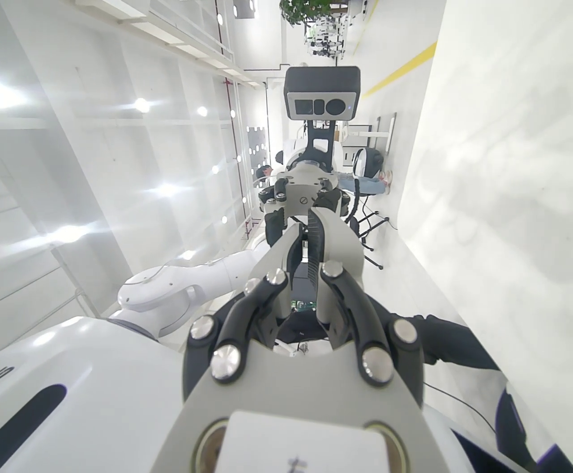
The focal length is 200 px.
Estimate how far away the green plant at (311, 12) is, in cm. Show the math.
Actual size ~ 104.3 cm
Edge pixels: (282, 12), (329, 12)
Apparent size = 329 - 282 = 47 px
Distance = focal length * actual size / apparent size = 200 * 104.3 / 47 = 443.8 cm
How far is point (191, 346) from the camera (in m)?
0.065
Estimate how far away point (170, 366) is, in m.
0.289
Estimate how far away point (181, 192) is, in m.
4.531
